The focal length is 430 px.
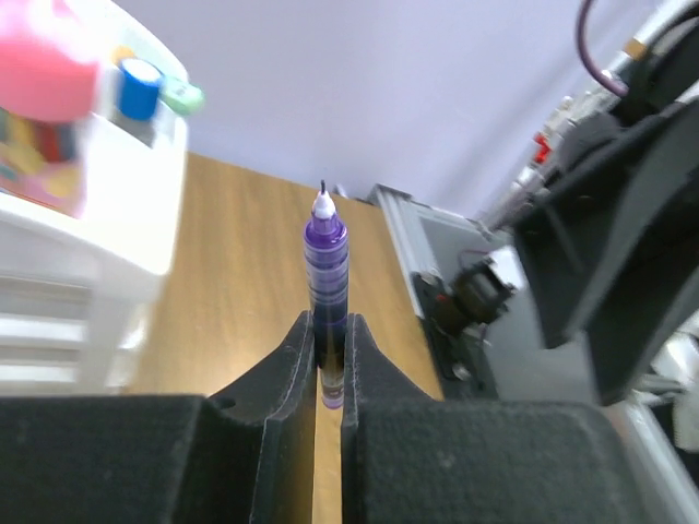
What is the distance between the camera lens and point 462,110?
774mm

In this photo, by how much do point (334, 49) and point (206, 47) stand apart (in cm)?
18.1

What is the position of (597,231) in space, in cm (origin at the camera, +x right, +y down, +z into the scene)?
(11.3, -1.6, 19.5)

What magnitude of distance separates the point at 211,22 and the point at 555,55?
0.564 meters

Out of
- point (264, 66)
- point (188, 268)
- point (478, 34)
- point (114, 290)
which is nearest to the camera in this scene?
point (114, 290)

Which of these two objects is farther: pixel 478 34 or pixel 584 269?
pixel 478 34

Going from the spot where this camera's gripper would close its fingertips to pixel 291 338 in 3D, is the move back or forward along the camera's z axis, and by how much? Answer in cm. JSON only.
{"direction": "back", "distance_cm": 3.7}

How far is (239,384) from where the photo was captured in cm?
8.6

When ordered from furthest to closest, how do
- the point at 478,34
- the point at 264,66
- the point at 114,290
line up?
the point at 478,34 > the point at 264,66 > the point at 114,290

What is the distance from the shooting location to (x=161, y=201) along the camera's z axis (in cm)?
28.6

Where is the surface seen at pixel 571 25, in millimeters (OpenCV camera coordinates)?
(360, -396, 693)

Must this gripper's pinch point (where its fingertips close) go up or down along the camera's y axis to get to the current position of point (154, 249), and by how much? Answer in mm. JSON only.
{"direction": "up", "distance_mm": 29}

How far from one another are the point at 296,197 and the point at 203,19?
28.6 cm

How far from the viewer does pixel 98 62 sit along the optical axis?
0.602ft

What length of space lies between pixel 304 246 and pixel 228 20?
0.594m

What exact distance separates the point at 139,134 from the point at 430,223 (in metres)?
0.684

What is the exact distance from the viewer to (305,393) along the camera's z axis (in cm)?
8.1

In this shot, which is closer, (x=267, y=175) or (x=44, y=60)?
(x=44, y=60)

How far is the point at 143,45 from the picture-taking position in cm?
34.7

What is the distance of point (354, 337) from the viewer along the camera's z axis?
0.115 meters

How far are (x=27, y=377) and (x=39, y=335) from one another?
0.067m

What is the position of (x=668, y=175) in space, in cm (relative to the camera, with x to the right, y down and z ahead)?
(13.8, -4.0, 18.5)

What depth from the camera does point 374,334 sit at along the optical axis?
2.061ft

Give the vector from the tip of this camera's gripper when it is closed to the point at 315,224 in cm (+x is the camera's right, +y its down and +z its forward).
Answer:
(-0.1, -2.7, -6.5)

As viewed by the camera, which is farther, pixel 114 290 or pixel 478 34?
pixel 478 34

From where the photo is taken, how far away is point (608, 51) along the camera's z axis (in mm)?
746

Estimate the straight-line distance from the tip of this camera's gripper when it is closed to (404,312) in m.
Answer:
0.554
